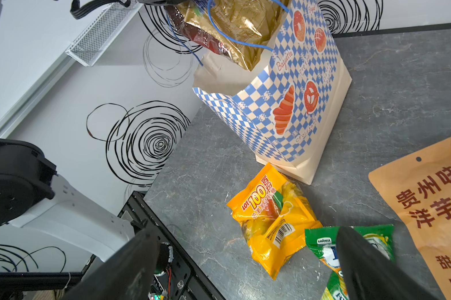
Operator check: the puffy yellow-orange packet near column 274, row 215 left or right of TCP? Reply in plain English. I'd say right.
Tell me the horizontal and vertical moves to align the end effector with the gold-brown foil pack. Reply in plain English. 0.3 centimeters to the right and 10.1 centimeters up in the end effector's frame.
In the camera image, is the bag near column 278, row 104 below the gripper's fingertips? No.
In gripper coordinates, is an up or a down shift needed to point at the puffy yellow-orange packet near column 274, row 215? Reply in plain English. For pointing at the puffy yellow-orange packet near column 274, row 215, the required vertical shift in the tool frame is down.
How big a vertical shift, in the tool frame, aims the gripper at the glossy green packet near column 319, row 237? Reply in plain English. Looks like 20.4 centimeters down.
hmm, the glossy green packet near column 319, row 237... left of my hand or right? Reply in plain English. My answer: right.
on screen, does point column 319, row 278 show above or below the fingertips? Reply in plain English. In the shot, point column 319, row 278 is below the fingertips.
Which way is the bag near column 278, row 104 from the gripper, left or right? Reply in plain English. Confirmed: right.
